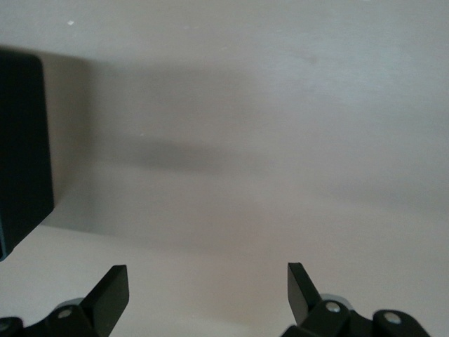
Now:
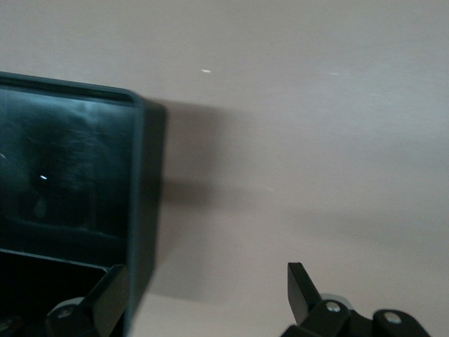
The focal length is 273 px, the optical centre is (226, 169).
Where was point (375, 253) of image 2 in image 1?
[240, 192]
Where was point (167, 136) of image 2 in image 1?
[46, 86]
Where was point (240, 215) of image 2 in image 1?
[122, 159]
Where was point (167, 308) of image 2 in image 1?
[72, 240]
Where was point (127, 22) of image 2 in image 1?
out of view
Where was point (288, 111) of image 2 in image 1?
[151, 62]
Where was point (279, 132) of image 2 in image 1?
[145, 82]
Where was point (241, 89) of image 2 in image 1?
[106, 41]
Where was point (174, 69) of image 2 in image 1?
[41, 20]
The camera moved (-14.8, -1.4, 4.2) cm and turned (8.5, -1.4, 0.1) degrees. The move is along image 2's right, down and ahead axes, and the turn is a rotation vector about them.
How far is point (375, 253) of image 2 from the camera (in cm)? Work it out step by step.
Match in image 1: (240, 192)
Lens distortion: small
Corrected for the turn = (240, 192) rotated by (-8.5, 1.4, -0.1) degrees = (247, 234)
Parallax in x = 247 - 375 = -128 px
Pixels from centre = 247 - 226 = 21 px
Depth = (focal length * move right - pixels from centre * move ahead) / parallax = (273 * (-14.8) - 21 * 4.2) / (-128) = (-4040.4 - 88.2) / (-128) = -4128.6 / (-128) = 32.3 cm
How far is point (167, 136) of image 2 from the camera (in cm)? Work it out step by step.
Match in image 1: (46, 86)
Lens distortion: small
Corrected for the turn = (46, 86) rotated by (-8.5, 1.4, -0.1) degrees = (61, 130)
Parallax in x = 61 - 167 = -106 px
Pixels from centre = 61 - 226 = -165 px
Depth = (focal length * move right - pixels from centre * move ahead) / parallax = (273 * (-14.8) - (-165) * 4.2) / (-106) = (-4040.4 - (-693)) / (-106) = -3347.4 / (-106) = 31.6 cm
